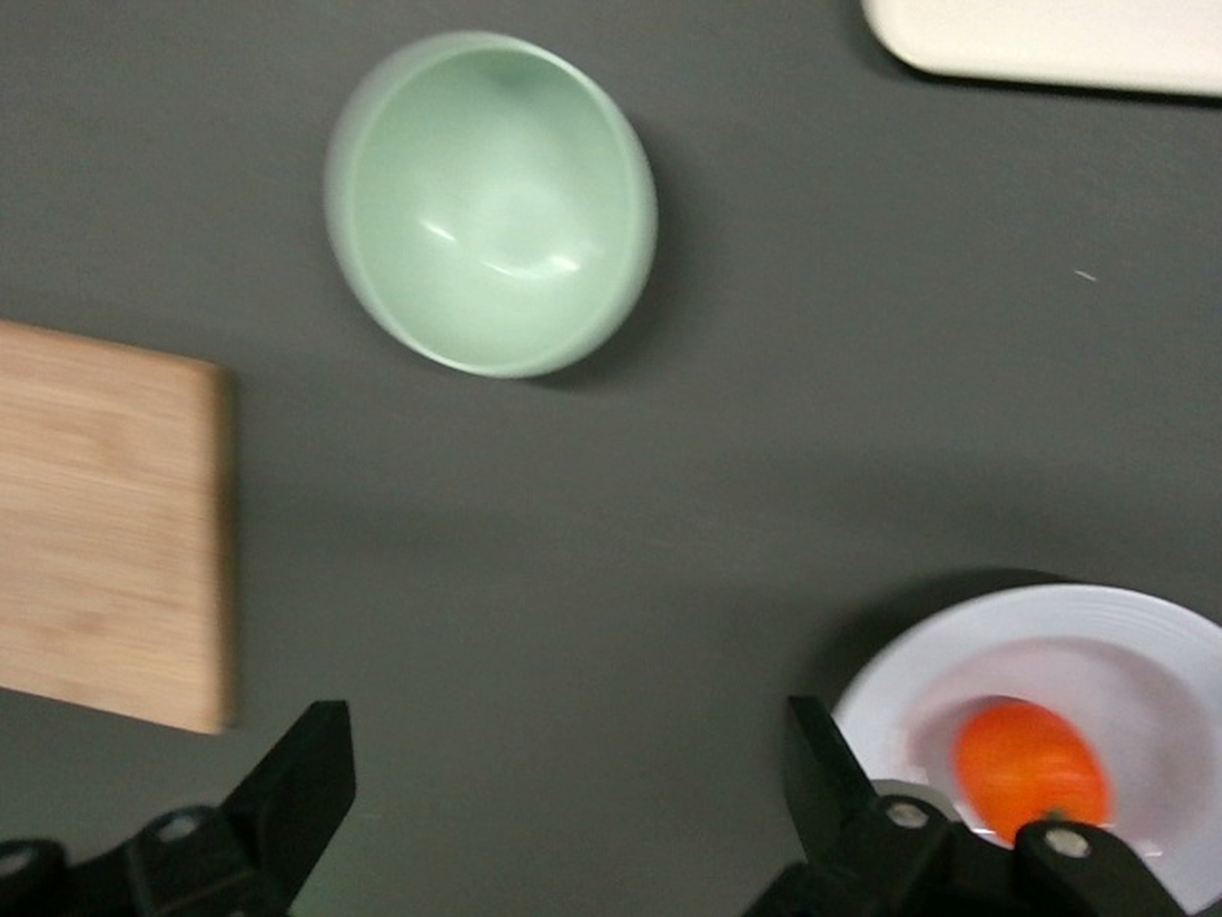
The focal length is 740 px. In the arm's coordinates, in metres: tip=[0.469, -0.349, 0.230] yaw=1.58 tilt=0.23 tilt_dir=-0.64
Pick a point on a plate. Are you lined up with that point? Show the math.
Plate: pixel (1070, 621)
Spot straight below the gripper: (660, 463)
Gap right in the image: about 0.204 m
Gap up in the image: about -0.072 m
Image right, in the arm's axes = (cos(yaw), sin(yaw)) = (cos(1.58), sin(1.58)) = (-0.009, 1.000)
Image up, in the arm's axes = (-sin(yaw), cos(yaw)) = (-1.000, -0.009)
Move = gap right * image right + gap up * image up = 0.204 * (-0.009, 1.000) + (-0.072) * (-1.000, -0.009) = (0.070, 0.205) m
Target = tip + move = (0.469, -0.349) + (0.070, 0.205) = (0.539, -0.144) m
Length of the move = sqrt(0.070^2 + 0.205^2) = 0.217 m
Lined up (within 0.02 m)? 0.217 >= 0.02, so no
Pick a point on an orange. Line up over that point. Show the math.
Orange: pixel (1030, 765)
Spot straight below the gripper: (660, 463)
Gap right in the image: about 0.187 m
Gap up in the image: about -0.141 m
Image right, in the arm's axes = (cos(yaw), sin(yaw)) = (cos(1.58), sin(1.58)) = (-0.009, 1.000)
Image up, in the arm's axes = (-sin(yaw), cos(yaw)) = (-1.000, -0.009)
Move = gap right * image right + gap up * image up = 0.187 * (-0.009, 1.000) + (-0.141) * (-1.000, -0.009) = (0.139, 0.188) m
Target = tip + move = (0.469, -0.349) + (0.139, 0.188) = (0.608, -0.161) m
Length of the move = sqrt(0.139^2 + 0.188^2) = 0.234 m
Lined up already (within 0.02 m)? 0.234 >= 0.02, so no
